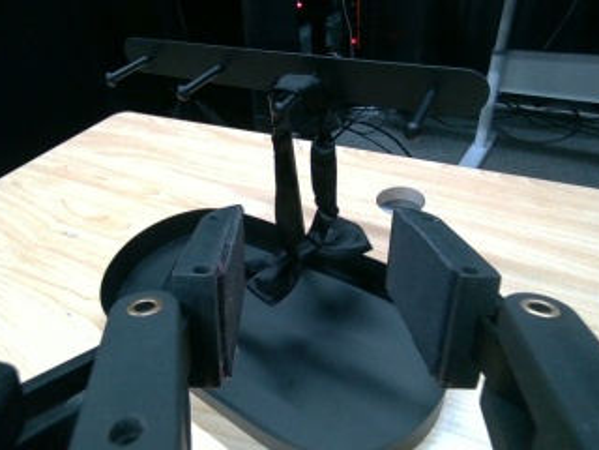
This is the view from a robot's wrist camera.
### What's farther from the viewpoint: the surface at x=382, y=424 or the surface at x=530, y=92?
surface at x=530, y=92

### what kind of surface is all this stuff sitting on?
light wood-grain tabletop

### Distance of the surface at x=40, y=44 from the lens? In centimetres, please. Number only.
128

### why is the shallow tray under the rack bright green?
It isn't green, the tray is black.

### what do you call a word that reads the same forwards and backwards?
It's called a palindrome, like "level".

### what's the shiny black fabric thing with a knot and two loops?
a bow tie

